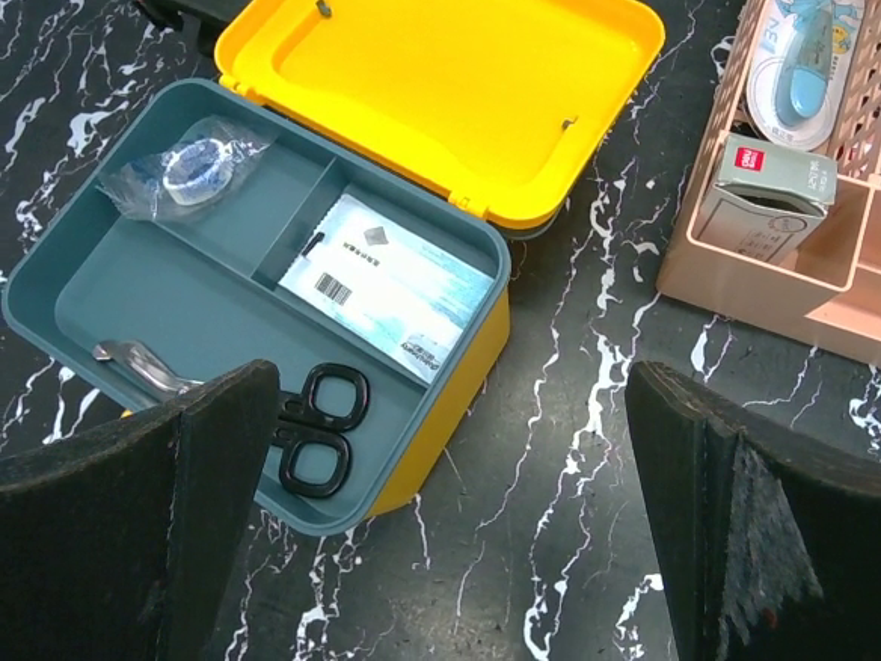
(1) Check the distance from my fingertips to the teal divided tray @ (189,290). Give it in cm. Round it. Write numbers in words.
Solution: Twenty-one centimetres.
